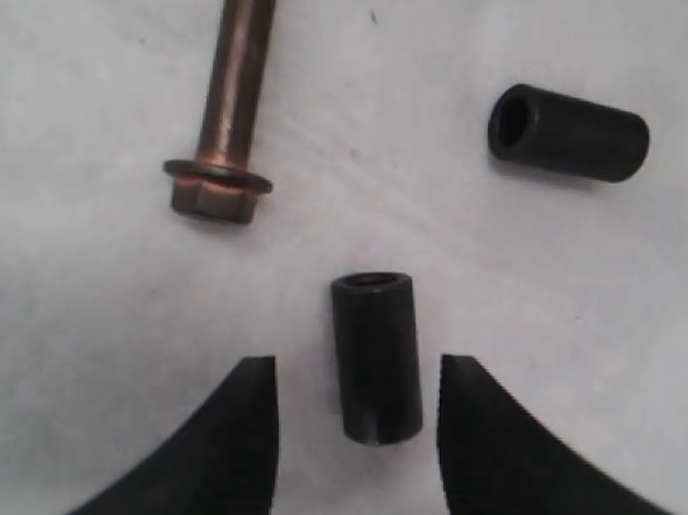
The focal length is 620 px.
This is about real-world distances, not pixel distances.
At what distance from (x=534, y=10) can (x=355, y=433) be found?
11.7 centimetres

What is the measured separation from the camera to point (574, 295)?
0.180 meters

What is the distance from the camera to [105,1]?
12.6 centimetres

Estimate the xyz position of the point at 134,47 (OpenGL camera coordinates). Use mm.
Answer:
(-43, 44, -129)

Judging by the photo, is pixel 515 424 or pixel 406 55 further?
pixel 406 55

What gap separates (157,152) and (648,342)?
152 millimetres

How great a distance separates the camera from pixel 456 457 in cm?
10.6

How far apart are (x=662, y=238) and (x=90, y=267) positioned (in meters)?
0.160

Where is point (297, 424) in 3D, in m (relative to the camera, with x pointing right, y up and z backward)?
(-0.011, -0.040, -0.153)

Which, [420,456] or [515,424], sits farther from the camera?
[420,456]

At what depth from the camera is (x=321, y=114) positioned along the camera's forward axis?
0.477 ft

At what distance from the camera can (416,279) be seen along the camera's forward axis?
161 mm

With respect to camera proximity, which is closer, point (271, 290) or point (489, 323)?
point (271, 290)

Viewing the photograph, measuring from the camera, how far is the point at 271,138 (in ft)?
0.467

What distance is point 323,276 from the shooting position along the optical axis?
0.151 m

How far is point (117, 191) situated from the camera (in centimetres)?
13.2

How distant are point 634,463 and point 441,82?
0.131m
